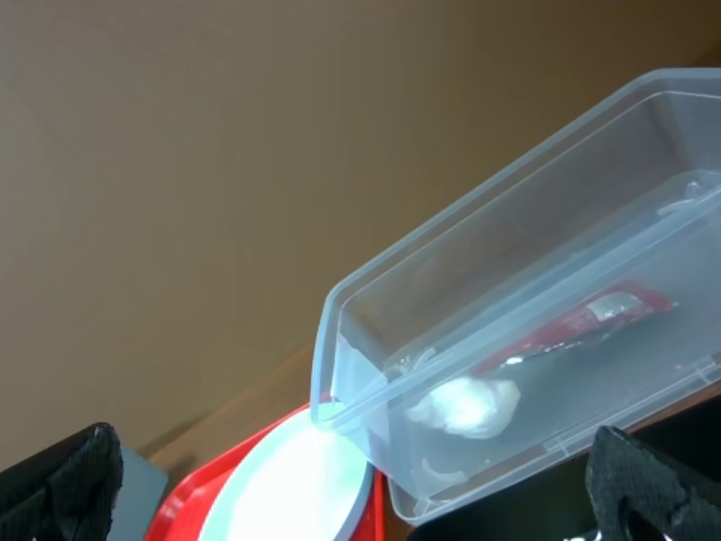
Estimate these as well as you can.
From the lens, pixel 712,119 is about thirty-three centimetres away.
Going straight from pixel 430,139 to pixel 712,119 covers twenty-nine centimetres.
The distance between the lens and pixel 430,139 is fifty-six centimetres.
